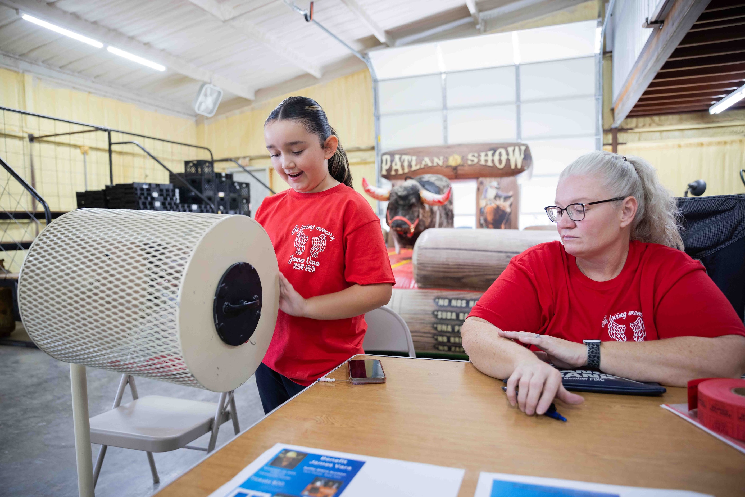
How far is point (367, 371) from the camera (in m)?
0.990
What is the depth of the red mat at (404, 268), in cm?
321.7
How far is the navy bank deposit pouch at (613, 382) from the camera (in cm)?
86.2
